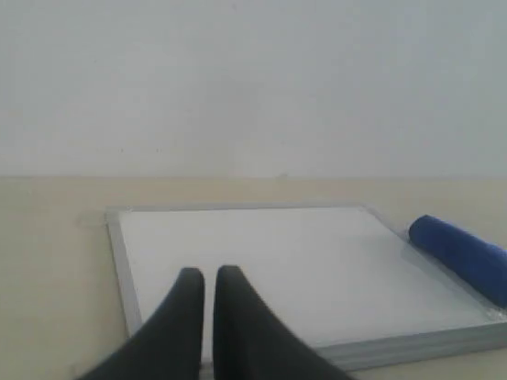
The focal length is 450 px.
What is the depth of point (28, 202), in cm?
59.5
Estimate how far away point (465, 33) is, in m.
0.682
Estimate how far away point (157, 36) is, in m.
0.583
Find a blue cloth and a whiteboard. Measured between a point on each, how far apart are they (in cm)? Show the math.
Blue cloth: pixel (461, 252), depth ≈ 55.4 cm
Whiteboard: pixel (287, 266), depth ≈ 53.1 cm
Difference across the image ≈ 21.5 cm
Depth difference = 55.4 - 53.1 = 2.3 cm
Distance = √(difference across the image² + depth difference²) = √(21.5² + 2.3²) = 21.6 cm
